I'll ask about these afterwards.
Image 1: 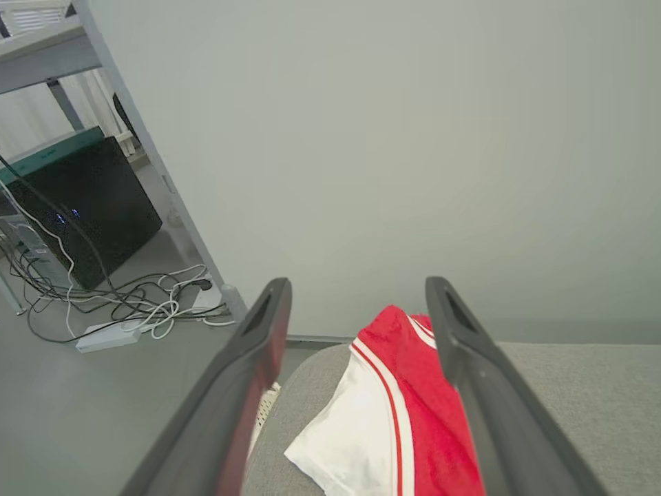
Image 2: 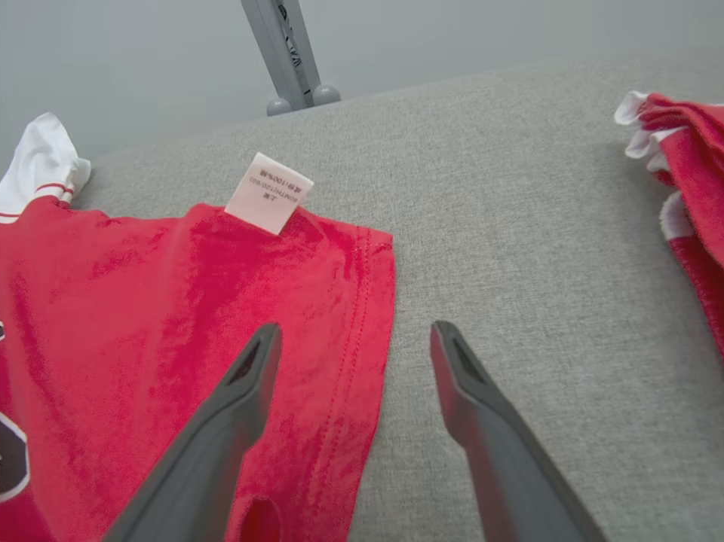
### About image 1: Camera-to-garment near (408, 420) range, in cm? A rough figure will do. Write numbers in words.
twenty-six centimetres

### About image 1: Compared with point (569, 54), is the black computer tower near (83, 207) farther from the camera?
yes

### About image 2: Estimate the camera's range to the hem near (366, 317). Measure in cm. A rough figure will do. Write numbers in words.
fifteen centimetres

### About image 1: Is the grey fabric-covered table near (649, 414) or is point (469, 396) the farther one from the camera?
the grey fabric-covered table near (649, 414)

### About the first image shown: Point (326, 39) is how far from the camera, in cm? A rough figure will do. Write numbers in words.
forty-two centimetres

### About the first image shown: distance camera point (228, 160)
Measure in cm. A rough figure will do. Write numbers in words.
fifty-seven centimetres

